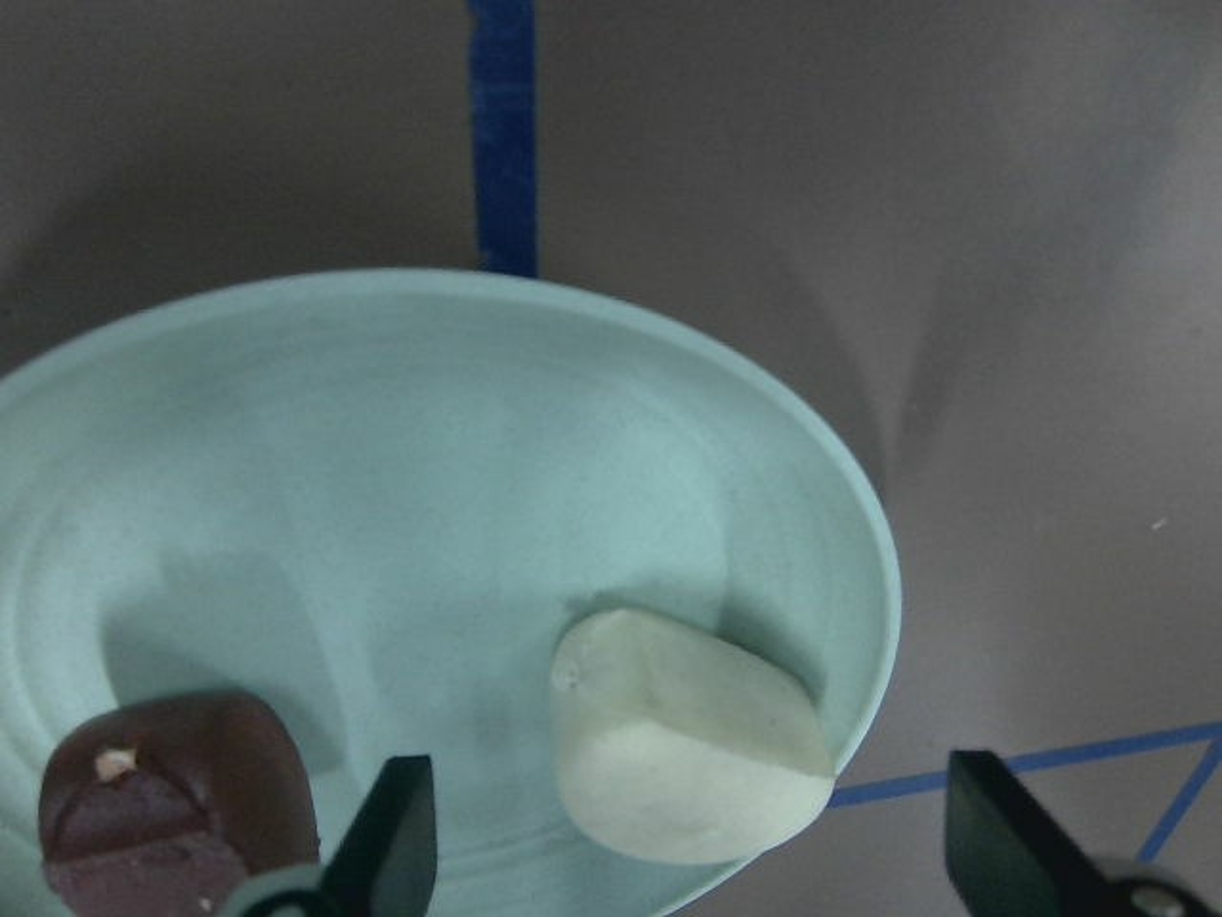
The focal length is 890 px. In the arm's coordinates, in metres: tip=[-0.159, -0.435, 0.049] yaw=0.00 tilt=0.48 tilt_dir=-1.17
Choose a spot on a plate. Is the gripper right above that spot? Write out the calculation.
Plate: at (340, 495)
Spot straight below the gripper: (668, 727)
Offset right in the picture ~ -0.055 m
Offset up in the picture ~ 0.044 m
Picture right, in the arm's axes = (cos(yaw), sin(yaw)) = (cos(0.00), sin(0.00)) = (1.000, 0.000)
Picture up, in the arm's axes = (-sin(yaw), cos(yaw)) = (0.000, 1.000)
Move = offset right * picture right + offset up * picture up = -0.055 * (1.000, 0.000) + 0.044 * (0.000, 1.000) = (-0.055, 0.044) m
Goal = tip + move = (-0.159, -0.435) + (-0.055, 0.044) = (-0.214, -0.391) m
Distance to move = sqrt((-0.055)**2 + 0.044**2) = 0.070 m
Lined up (within 0.02 m)? 0.070 >= 0.02, so no
